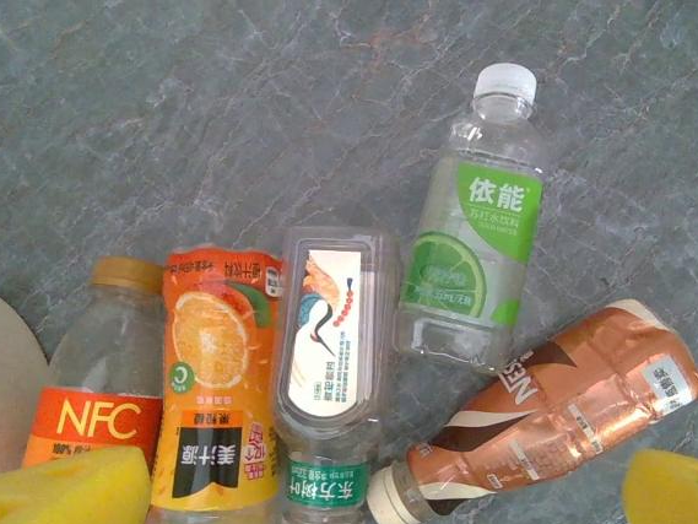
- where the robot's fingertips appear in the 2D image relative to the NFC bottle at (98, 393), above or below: below
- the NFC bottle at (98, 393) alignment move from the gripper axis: left 5.6 in and down 3.0 in
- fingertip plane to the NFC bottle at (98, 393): 4.8 in
